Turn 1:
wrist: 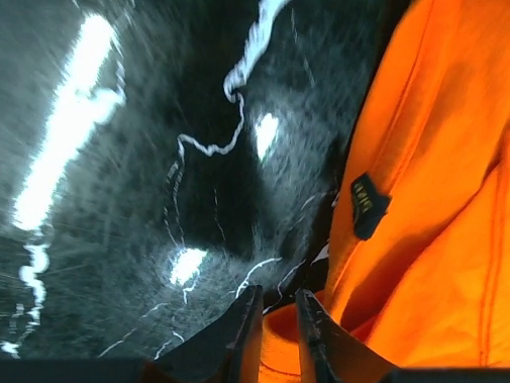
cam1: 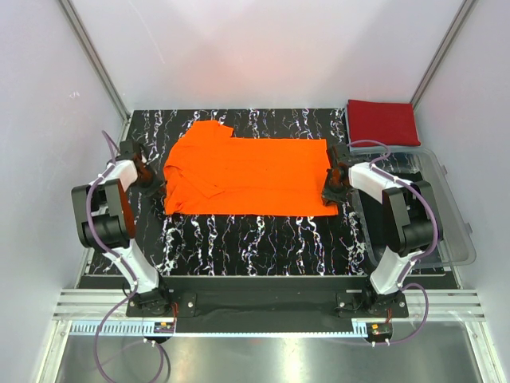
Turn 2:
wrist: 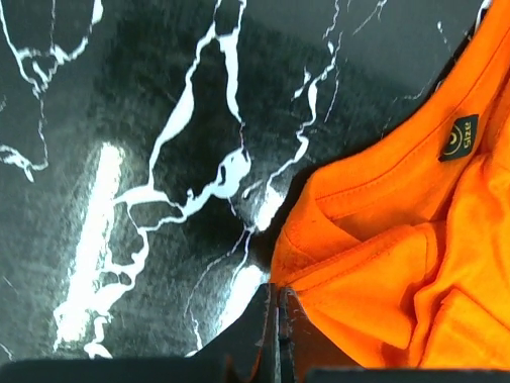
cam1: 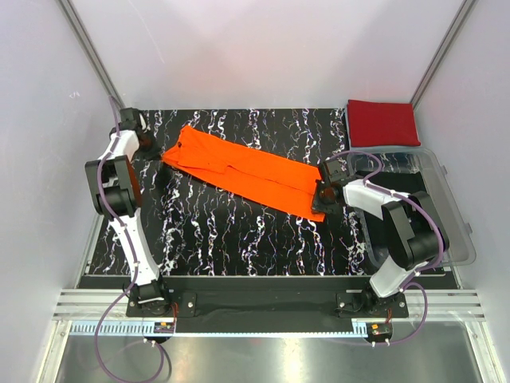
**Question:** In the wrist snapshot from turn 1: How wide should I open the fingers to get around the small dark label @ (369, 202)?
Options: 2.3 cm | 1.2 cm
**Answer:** 1.2 cm

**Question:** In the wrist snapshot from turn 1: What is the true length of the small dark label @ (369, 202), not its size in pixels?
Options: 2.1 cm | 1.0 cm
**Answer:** 2.1 cm

